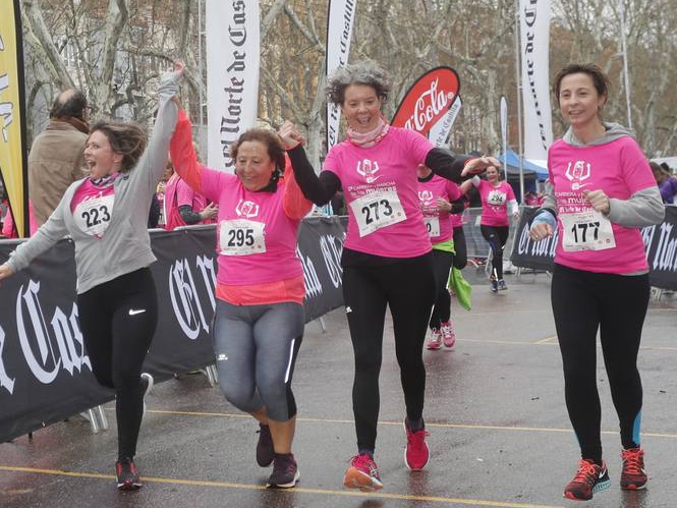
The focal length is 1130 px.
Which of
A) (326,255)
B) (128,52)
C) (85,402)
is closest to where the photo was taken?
(85,402)

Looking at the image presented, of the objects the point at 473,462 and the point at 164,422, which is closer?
the point at 473,462

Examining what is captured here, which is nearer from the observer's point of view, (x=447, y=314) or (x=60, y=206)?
(x=60, y=206)

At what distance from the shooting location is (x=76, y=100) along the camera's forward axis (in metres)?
7.48

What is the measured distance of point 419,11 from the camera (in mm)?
45379

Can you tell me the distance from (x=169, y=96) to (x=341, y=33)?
12.1 m

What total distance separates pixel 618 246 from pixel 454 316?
9696 mm

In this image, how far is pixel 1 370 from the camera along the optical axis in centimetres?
637

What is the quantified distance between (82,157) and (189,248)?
2.23m

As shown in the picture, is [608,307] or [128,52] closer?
[608,307]

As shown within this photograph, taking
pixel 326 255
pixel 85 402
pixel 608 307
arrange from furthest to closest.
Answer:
pixel 326 255 → pixel 85 402 → pixel 608 307

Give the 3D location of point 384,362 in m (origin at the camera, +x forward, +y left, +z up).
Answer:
(10.67, -0.42, -1.02)

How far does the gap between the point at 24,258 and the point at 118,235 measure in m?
0.64

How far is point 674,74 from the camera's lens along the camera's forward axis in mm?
67545

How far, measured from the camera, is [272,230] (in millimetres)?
5741

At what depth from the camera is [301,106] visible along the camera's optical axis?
144 ft

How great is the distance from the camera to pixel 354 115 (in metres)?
5.75

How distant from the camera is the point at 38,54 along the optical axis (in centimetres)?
2256

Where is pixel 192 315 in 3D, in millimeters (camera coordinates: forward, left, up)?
(9255, 1201, -505)

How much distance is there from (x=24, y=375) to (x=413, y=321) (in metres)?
2.42

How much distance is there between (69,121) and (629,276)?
151 inches

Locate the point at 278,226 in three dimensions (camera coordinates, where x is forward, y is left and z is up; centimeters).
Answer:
(576, 31, 14)

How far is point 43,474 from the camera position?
636 cm
